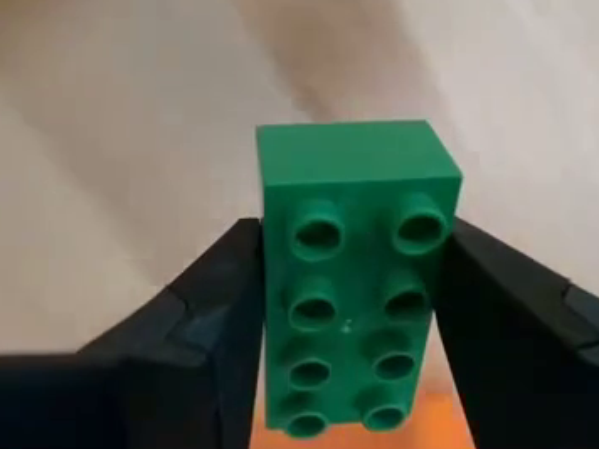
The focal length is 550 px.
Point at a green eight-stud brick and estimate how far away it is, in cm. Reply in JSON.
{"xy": [355, 276], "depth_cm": 9.7}
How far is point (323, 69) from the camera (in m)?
0.20
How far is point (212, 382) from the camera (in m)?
0.06
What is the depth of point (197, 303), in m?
0.07
